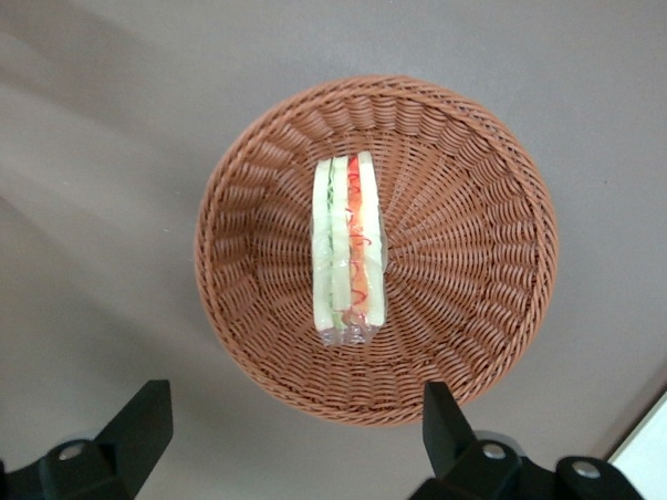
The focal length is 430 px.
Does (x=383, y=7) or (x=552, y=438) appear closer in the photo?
(x=383, y=7)

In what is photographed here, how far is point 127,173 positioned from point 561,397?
0.47 metres

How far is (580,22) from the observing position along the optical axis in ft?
1.15

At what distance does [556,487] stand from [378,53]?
34.8 centimetres

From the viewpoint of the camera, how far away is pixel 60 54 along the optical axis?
0.38 metres

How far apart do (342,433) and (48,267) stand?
1.125ft

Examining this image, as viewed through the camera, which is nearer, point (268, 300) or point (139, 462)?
point (139, 462)

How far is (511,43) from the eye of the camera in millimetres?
357

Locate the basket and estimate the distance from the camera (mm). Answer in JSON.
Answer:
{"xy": [473, 256], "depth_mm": 381}

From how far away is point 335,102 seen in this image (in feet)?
1.07

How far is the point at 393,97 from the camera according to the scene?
32.5 centimetres

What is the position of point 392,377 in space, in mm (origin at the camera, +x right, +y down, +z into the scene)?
(55, 119, 400)

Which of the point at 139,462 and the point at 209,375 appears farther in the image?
the point at 209,375

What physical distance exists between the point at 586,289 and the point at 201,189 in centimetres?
37.1

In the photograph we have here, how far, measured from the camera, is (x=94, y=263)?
0.42m

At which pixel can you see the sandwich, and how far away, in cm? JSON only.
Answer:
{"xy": [351, 256], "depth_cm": 30.0}

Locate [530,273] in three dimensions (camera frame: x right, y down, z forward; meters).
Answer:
(0.159, 0.019, 0.345)

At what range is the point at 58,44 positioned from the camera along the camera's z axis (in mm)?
380

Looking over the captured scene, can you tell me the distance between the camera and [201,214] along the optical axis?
0.35 meters
